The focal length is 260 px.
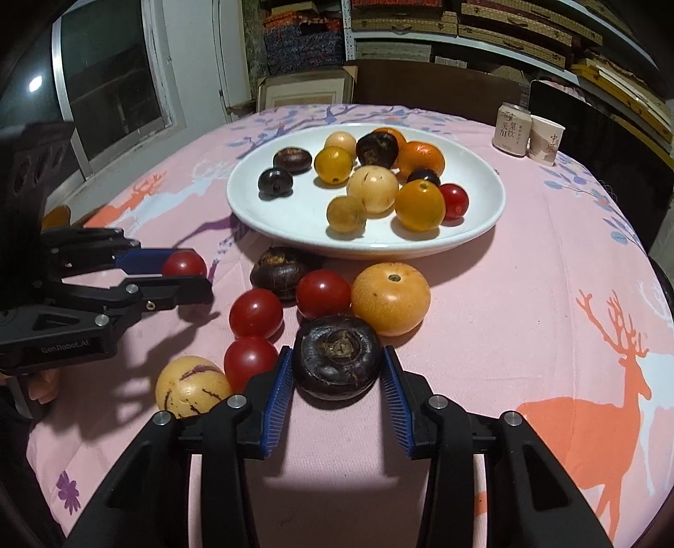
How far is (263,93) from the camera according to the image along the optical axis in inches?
48.24

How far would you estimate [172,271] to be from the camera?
13.6 centimetres

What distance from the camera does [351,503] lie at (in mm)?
84

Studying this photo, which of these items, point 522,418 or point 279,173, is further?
point 279,173

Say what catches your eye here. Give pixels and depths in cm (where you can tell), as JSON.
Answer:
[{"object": "large yellow-orange fruit", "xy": [390, 298], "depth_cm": 12.5}, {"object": "dark water chestnut", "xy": [337, 356]}]

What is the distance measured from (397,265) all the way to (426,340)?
45 millimetres

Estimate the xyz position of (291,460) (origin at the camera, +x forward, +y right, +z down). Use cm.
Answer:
(9.9, -2.2, 8.0)

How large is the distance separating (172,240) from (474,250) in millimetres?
273

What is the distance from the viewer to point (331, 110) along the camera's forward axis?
1.659 ft

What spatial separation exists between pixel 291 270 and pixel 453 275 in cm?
10.7

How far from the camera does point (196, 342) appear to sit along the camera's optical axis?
0.144m

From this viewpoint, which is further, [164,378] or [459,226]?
[459,226]

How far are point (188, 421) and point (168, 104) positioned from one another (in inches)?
62.41

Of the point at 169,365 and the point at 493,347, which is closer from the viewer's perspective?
the point at 169,365

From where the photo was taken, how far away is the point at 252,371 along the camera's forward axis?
10.8cm

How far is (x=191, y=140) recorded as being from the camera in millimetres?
1105

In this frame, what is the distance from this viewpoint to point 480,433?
65 millimetres

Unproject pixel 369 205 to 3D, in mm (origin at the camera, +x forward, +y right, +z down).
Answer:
(187, 23, -62)
